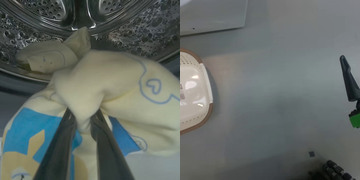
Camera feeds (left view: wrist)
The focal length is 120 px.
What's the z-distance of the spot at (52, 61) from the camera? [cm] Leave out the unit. 21.0
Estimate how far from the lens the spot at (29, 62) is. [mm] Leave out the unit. 197
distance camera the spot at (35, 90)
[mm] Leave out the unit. 175
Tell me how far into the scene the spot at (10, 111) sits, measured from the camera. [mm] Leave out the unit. 139
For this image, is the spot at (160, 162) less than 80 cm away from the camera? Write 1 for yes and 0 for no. 1
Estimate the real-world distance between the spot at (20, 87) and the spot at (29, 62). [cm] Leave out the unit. 5.7
